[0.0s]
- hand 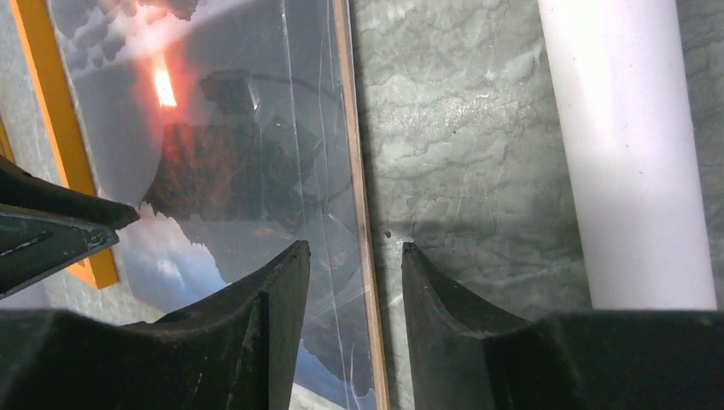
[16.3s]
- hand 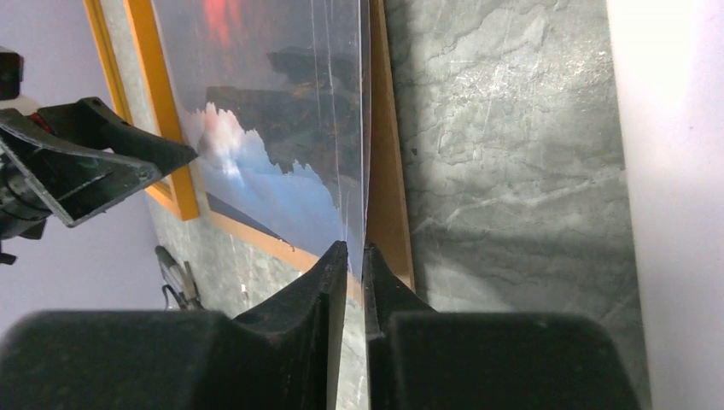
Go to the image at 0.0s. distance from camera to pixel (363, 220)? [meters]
~0.163m
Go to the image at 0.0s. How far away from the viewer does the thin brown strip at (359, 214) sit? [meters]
~0.164m
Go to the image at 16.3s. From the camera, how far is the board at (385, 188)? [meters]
~0.159m
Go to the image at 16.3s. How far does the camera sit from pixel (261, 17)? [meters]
~0.208m
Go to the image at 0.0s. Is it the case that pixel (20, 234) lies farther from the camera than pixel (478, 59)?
yes
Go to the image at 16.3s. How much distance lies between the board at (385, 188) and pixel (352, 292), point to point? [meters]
~0.077m
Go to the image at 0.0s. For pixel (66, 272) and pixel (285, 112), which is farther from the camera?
pixel (66, 272)
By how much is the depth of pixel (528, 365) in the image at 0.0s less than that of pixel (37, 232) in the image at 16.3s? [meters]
0.334m
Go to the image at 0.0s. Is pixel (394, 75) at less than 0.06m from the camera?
no
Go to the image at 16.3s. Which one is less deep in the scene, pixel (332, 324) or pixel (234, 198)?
pixel (332, 324)
